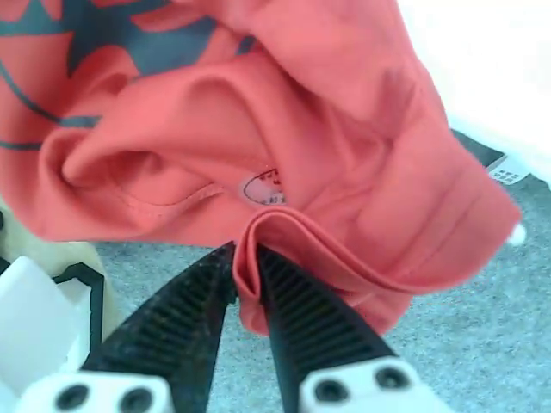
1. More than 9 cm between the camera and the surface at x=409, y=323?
Yes
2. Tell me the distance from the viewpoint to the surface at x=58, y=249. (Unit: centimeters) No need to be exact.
18 cm
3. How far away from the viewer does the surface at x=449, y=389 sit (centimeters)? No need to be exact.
23 cm
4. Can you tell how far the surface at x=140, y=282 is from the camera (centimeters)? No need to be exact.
19 cm
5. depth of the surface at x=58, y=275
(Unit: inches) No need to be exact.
7 in
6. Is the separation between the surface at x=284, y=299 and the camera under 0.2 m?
Yes
